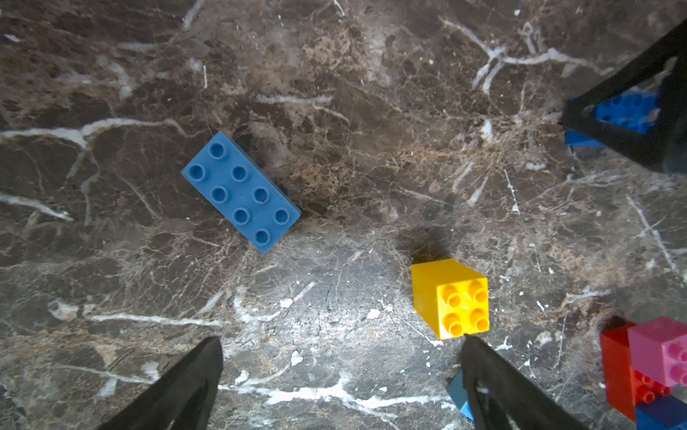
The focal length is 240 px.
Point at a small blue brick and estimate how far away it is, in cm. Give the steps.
Location: (223, 172)
Edge pixels: (221, 213), (262, 171)
Span in pixels = √((262 - 221)² + (213 - 171)²) = 59 px
Actual span ≈ 3.3 cm
Depth = focal length × actual span / span in pixels = 240 × 3.3 / 59 = 13.4 cm
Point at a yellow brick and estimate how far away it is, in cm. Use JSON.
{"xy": [449, 288], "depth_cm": 13.9}
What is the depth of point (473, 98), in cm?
16.9
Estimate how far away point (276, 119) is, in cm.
15.5
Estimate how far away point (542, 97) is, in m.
0.17
